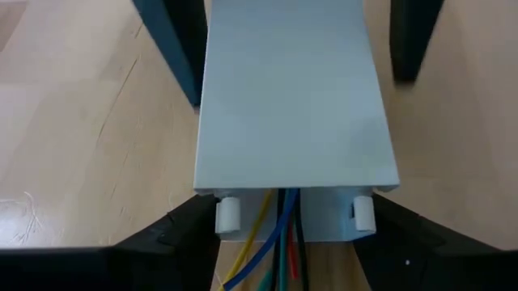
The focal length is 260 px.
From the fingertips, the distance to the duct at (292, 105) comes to 50 millimetres.
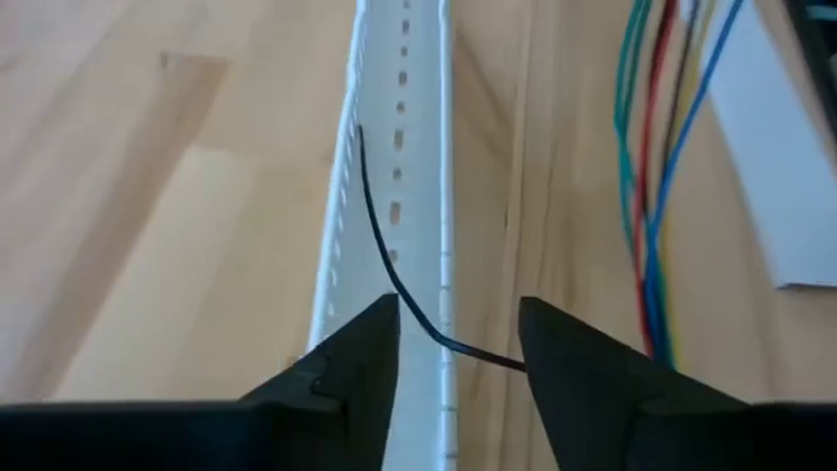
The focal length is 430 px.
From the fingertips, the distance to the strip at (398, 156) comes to 153 millimetres.
